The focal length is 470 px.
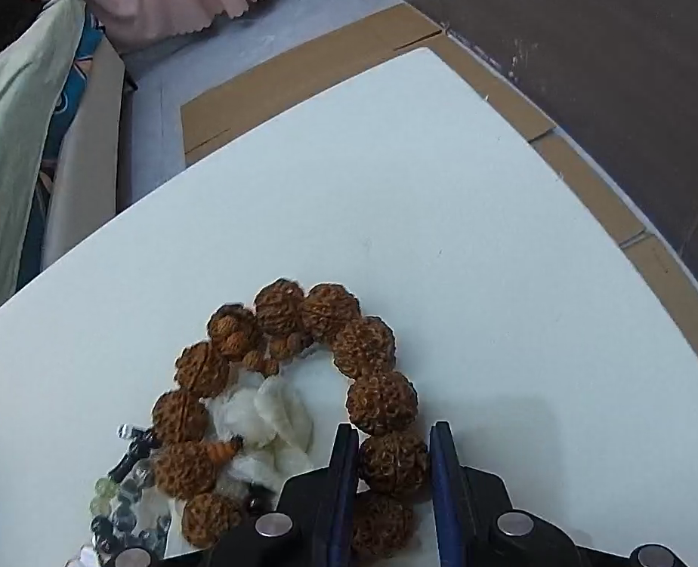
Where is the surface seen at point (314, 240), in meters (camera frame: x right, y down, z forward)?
(-0.013, -0.016, 0.177)

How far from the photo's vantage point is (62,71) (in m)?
0.792

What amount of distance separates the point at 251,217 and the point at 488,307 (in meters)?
0.107

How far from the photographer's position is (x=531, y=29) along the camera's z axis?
26.02 inches

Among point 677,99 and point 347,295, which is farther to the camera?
point 677,99

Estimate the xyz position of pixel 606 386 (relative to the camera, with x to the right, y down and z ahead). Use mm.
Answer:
(73, 29, 116)

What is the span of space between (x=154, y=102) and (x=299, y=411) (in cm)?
140.5

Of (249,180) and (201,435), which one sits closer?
(201,435)

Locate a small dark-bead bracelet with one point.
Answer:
[125, 502]

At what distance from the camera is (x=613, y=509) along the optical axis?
9.9cm

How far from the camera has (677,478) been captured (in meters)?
0.095

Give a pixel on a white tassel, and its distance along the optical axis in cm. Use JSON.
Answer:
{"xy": [269, 426], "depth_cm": 13.0}

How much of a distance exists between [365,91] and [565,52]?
58.0 centimetres

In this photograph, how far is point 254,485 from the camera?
0.123 meters

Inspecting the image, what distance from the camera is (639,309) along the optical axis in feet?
0.402

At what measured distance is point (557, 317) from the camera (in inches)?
5.18

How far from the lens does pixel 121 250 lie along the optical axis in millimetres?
216

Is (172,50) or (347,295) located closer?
(347,295)

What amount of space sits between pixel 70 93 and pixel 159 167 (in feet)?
1.006

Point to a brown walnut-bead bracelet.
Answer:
[307,389]
